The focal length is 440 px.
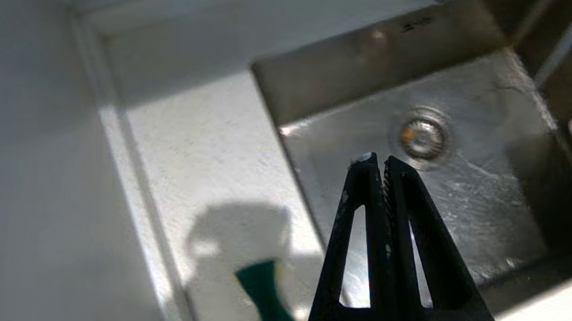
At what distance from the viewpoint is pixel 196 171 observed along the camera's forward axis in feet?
1.810

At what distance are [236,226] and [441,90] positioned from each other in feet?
1.613

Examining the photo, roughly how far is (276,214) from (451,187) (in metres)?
0.333

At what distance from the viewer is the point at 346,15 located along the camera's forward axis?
63.6 centimetres

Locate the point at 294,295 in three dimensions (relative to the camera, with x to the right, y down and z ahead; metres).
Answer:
(0.010, 0.147, 0.479)

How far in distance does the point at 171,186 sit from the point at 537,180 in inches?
22.41

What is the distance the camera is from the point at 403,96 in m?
0.795

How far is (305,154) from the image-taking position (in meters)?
0.776

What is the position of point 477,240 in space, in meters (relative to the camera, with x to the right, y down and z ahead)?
(0.303, 0.126, 0.664)

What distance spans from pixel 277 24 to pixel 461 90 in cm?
37.5

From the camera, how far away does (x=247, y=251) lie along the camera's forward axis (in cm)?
50.4

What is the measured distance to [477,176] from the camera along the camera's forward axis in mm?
699

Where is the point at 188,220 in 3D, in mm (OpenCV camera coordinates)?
(-110, 69, 528)

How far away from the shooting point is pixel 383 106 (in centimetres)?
79.5

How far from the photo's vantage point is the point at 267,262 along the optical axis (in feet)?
1.623

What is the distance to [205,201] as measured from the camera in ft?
1.752
